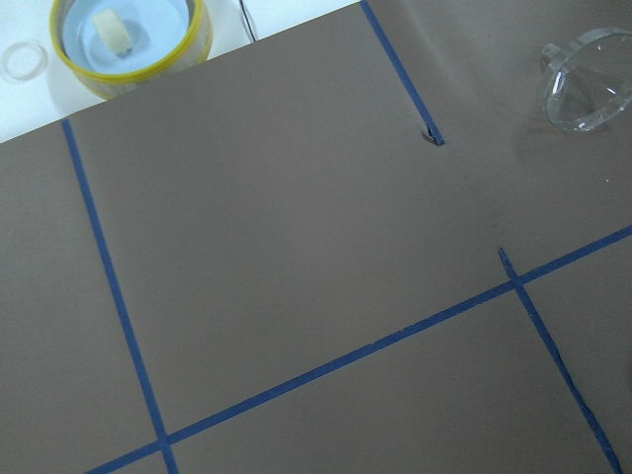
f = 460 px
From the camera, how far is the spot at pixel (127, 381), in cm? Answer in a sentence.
The spot at pixel (127, 381) appears at a camera distance of 48.2 cm.

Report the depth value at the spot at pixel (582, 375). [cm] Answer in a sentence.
In camera coordinates, the spot at pixel (582, 375) has a depth of 46.6 cm.

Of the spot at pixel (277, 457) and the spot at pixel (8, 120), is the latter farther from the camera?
yes

